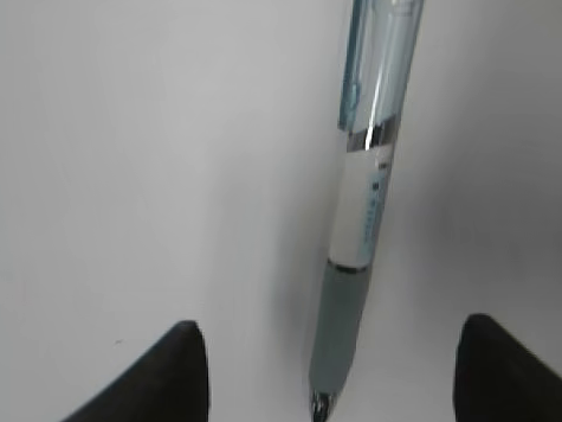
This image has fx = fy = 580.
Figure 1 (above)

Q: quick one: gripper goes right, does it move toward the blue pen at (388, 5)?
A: yes
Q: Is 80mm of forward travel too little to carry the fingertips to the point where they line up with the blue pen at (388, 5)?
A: no
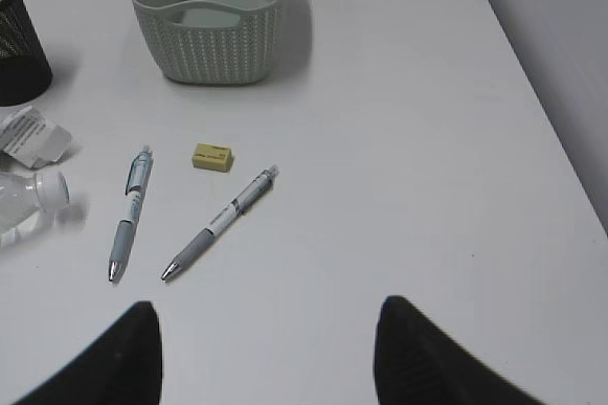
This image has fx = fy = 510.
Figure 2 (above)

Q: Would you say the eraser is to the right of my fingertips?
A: no
